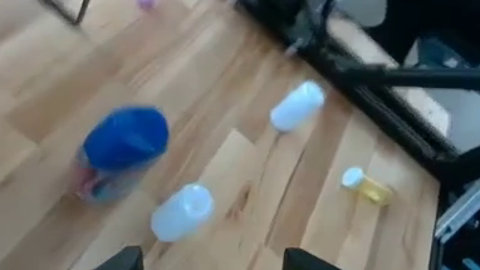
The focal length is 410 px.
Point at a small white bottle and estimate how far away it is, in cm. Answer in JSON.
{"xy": [185, 211], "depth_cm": 32.3}
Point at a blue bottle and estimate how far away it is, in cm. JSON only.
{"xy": [126, 142], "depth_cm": 28.2}
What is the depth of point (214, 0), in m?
0.55
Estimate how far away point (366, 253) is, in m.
0.48
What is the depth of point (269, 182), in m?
0.46
